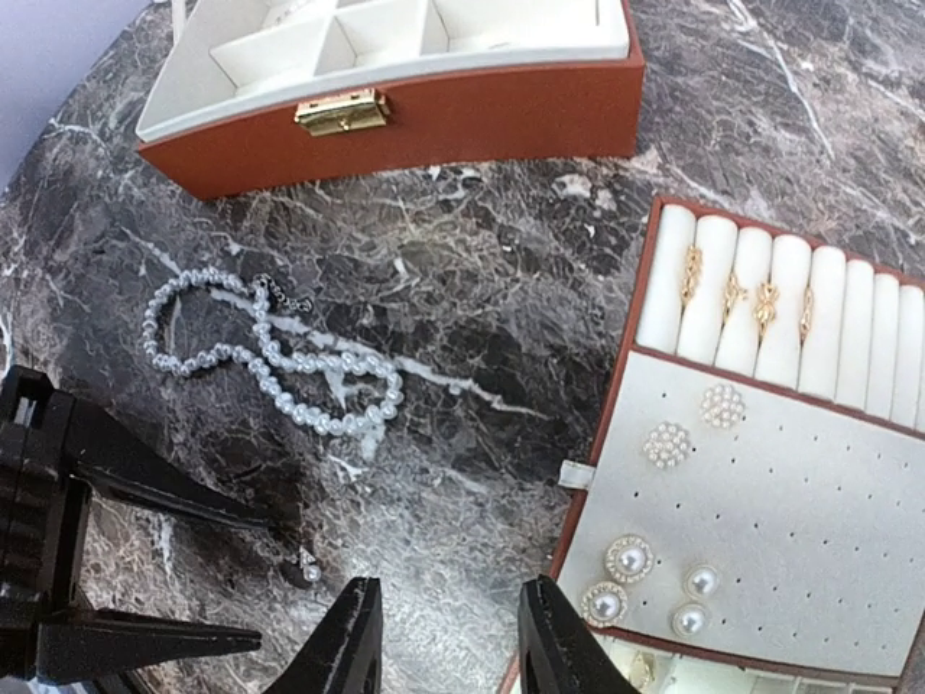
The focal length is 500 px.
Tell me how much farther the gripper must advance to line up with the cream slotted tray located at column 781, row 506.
34mm.
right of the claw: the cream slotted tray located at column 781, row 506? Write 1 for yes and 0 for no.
1
